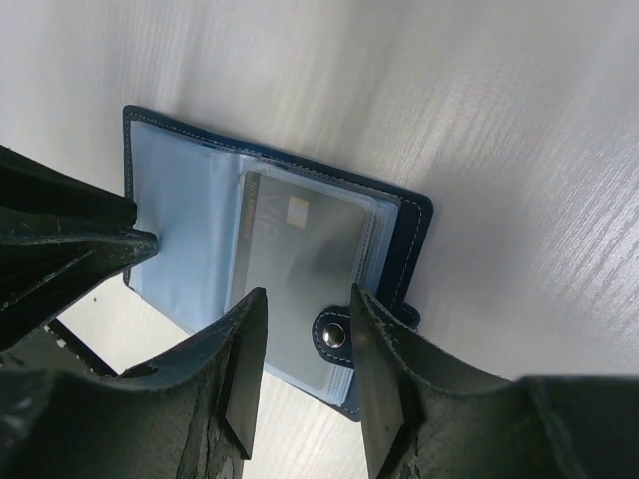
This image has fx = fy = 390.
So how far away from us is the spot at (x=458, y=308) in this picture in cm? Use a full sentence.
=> The distance between the camera and the spot at (x=458, y=308) comes out to 14.0 centimetres.
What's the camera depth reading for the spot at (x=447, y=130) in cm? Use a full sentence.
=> In this image, the depth of the spot at (x=447, y=130) is roughly 12.7 centimetres.
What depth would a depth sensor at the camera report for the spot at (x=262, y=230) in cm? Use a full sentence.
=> The camera sees the spot at (x=262, y=230) at a depth of 16.5 centimetres.
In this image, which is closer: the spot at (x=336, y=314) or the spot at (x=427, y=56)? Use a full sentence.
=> In the depth comparison of the spot at (x=336, y=314) and the spot at (x=427, y=56), the closer one is the spot at (x=427, y=56).
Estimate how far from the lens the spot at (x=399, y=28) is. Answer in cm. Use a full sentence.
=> The camera is separated from the spot at (x=399, y=28) by 12.6 centimetres.
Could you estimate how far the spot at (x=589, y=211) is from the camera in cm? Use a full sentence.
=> The z-distance from the camera to the spot at (x=589, y=211) is 11.4 centimetres.
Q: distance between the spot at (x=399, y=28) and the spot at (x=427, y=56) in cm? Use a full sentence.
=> The distance from the spot at (x=399, y=28) to the spot at (x=427, y=56) is 1.3 centimetres.
